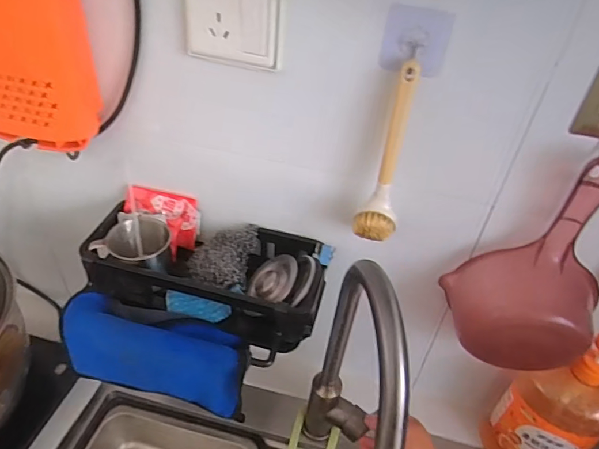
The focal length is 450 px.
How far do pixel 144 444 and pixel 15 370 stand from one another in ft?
0.817

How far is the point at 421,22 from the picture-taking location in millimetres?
389

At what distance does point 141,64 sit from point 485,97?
35.1cm

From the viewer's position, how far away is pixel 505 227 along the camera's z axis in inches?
19.27

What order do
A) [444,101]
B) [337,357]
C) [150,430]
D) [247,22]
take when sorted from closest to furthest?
[247,22]
[444,101]
[337,357]
[150,430]

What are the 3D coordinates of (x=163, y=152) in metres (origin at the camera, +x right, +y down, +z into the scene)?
(-0.163, -0.087, 0.550)

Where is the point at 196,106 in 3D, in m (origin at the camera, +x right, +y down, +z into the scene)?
(-0.114, -0.130, 0.504)

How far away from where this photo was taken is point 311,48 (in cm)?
42.9

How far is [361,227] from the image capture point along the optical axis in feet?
1.610

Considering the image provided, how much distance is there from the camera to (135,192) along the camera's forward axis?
57.3 cm

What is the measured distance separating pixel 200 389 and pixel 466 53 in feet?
1.492

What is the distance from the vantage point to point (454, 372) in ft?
2.425

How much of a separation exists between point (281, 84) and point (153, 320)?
29.5 cm

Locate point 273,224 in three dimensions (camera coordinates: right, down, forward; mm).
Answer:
(-32, 0, 574)

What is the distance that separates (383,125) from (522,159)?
141 mm

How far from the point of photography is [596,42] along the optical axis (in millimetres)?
367

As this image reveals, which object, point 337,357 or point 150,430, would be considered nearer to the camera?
point 337,357

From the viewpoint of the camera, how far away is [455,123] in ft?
1.530

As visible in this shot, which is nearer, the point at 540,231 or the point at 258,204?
the point at 540,231

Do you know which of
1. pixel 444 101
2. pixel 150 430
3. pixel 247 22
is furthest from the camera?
pixel 150 430

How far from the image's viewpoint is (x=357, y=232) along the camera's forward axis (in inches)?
19.61

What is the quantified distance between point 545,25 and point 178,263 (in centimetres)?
47.1

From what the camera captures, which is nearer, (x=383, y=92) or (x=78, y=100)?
(x=383, y=92)
